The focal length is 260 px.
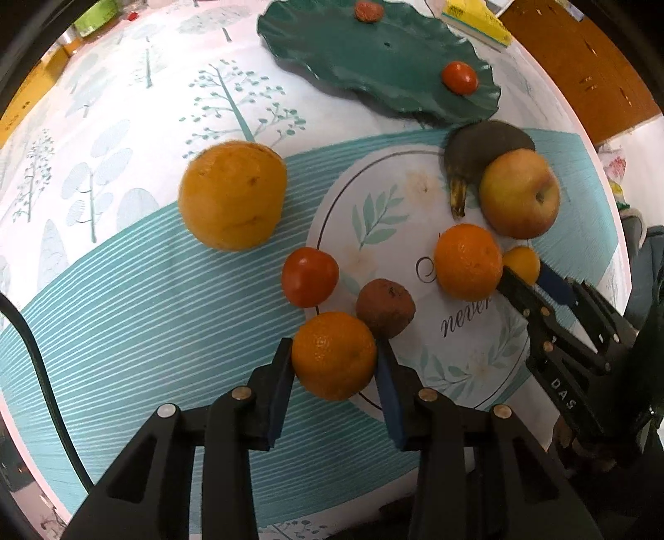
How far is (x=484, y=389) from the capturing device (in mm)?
156

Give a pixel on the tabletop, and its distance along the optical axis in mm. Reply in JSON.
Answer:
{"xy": [137, 299], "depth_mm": 120}

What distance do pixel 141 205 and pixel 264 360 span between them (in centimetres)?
12.4

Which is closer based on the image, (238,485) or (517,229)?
(238,485)

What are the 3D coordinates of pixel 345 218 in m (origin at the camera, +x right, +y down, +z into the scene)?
(0.008, -0.037, 0.146)

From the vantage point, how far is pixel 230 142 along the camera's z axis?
96mm

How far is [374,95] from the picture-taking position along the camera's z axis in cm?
12.9

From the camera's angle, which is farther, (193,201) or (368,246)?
(368,246)

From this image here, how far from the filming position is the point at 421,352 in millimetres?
148

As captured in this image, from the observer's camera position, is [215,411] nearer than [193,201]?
Yes

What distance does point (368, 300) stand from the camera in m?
0.12

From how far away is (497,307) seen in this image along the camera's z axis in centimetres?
16.3

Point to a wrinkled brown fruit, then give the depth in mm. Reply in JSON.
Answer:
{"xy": [384, 307], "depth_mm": 118}

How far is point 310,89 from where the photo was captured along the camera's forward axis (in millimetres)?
150

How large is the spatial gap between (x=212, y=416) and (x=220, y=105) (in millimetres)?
186

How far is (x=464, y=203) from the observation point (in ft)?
0.51

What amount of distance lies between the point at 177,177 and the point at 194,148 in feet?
0.08

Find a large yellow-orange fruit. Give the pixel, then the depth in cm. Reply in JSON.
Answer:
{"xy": [232, 195], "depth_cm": 9.1}

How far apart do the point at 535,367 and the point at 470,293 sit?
0.06 metres

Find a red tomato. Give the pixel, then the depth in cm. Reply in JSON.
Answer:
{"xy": [309, 277], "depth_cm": 11.7}

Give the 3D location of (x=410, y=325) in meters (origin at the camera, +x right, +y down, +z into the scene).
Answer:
(0.048, 0.026, 0.148)
